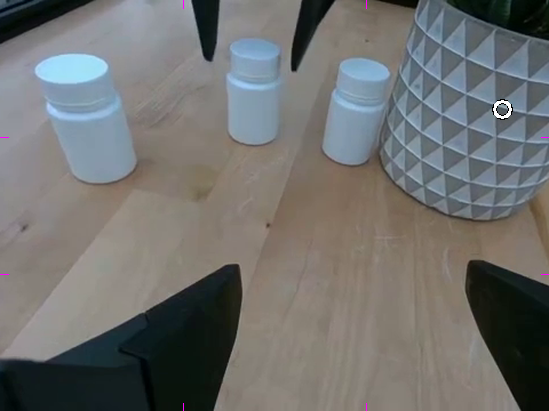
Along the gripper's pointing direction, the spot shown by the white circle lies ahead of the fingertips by 11 centimeters.
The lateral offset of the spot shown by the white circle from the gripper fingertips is 9 centimeters right.
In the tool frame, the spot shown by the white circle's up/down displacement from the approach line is 4 centimeters up.
